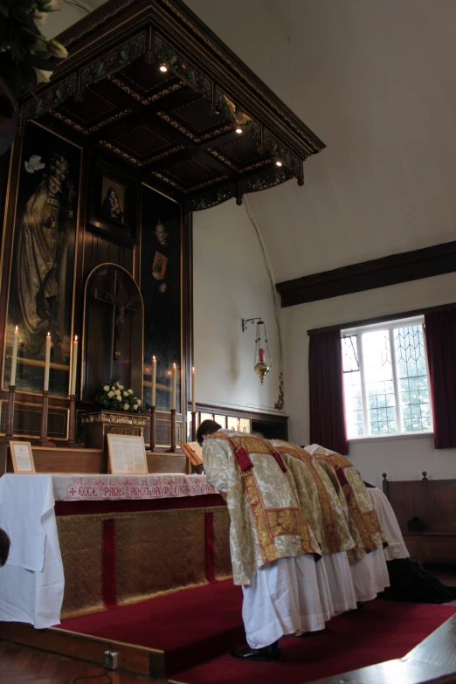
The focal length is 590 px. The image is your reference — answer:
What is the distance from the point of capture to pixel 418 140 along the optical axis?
9.44m

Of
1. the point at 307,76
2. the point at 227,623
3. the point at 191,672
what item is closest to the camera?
the point at 191,672

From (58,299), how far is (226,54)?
316 centimetres

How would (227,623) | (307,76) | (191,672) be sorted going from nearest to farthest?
1. (191,672)
2. (227,623)
3. (307,76)

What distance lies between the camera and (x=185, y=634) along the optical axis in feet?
11.1

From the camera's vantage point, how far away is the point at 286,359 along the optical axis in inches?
463

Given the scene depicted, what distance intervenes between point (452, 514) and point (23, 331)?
276 inches

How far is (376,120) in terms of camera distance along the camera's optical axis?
31.2 ft

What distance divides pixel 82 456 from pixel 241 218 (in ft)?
21.8

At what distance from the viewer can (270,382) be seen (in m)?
11.2

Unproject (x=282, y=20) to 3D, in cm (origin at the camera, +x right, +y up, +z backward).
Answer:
(85, 499, -911)

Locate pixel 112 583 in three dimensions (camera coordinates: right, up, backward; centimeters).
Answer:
(-82, -171, -416)

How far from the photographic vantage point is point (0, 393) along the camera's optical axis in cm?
576

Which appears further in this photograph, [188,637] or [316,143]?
[316,143]

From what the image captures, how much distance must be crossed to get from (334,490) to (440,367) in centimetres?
638

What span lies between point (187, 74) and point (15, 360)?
3193mm

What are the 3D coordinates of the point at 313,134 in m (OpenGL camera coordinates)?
(1.03, 2.51, -7.11)

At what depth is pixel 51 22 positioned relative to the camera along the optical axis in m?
7.23

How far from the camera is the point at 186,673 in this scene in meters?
3.11

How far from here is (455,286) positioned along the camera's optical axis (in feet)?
32.9

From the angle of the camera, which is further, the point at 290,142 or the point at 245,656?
the point at 290,142

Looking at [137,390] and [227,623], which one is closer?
[227,623]

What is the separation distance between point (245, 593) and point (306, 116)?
8.62 m
